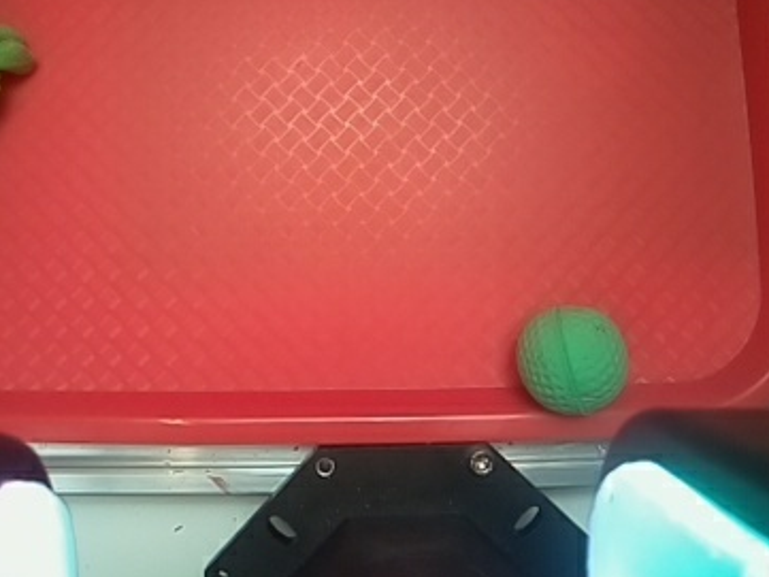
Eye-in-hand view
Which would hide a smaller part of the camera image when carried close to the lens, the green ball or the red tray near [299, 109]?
the green ball
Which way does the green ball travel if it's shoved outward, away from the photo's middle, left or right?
right
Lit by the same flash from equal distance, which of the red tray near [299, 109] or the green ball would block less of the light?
the green ball
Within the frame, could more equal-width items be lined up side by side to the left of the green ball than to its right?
yes
